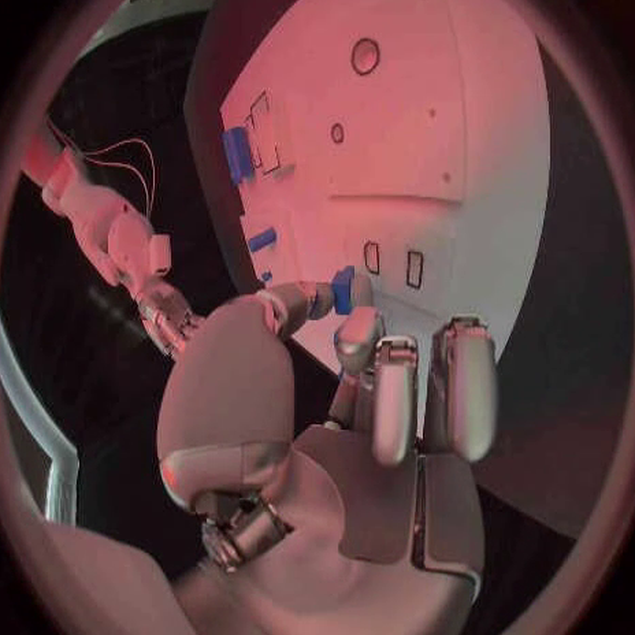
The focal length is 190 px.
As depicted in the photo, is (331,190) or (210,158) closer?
(331,190)

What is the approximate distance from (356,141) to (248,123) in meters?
0.164

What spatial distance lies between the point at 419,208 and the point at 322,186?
90mm

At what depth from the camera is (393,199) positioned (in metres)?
0.116

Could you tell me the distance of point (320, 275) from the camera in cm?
21.6

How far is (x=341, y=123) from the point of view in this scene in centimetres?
11.1

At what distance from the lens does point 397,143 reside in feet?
0.300

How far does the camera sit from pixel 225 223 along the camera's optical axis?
1.347 ft

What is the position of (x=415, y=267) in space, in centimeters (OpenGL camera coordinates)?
(7.2, 3.0, -12.4)

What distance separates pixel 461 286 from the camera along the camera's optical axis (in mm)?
104

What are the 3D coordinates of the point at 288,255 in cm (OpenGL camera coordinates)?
(-3.9, 6.7, -24.0)

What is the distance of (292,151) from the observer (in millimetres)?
160

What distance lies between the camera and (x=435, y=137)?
0.242ft

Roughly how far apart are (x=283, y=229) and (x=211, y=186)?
339 mm

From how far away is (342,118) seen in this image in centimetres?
10.8

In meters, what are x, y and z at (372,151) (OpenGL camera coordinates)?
(0.038, 0.093, -0.106)

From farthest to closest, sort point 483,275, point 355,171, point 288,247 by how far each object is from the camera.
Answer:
point 288,247, point 355,171, point 483,275

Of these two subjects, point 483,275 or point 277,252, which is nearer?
point 483,275

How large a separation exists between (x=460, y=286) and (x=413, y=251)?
0.039 metres

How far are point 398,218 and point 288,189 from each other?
134 mm

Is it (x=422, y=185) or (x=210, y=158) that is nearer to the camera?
(x=422, y=185)

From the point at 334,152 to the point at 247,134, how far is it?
157 mm

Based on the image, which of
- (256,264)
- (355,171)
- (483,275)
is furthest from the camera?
(256,264)
